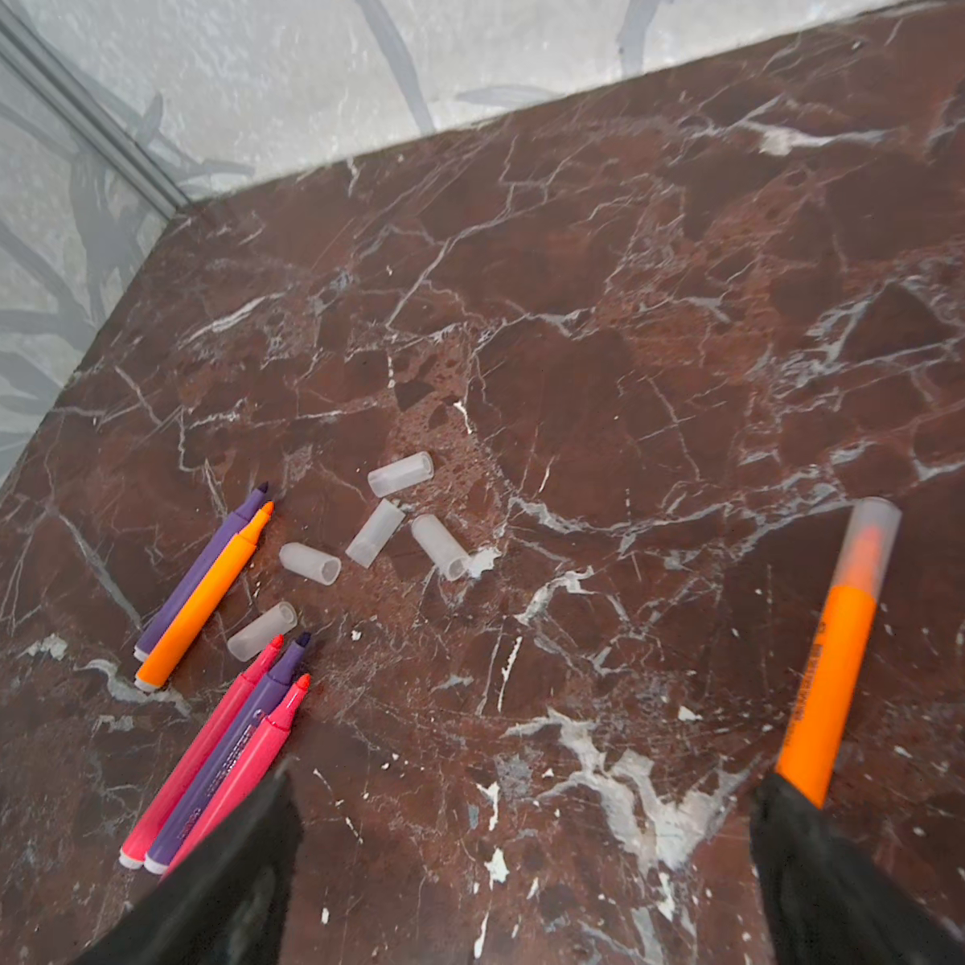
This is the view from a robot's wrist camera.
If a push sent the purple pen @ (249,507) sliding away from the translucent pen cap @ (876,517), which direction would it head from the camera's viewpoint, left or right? left
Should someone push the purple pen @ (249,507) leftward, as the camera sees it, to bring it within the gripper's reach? no
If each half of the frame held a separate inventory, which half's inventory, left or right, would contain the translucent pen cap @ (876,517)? right
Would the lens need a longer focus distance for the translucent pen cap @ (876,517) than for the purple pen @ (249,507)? no
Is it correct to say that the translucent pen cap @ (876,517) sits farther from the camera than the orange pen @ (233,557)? no
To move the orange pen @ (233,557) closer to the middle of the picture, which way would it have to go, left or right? right
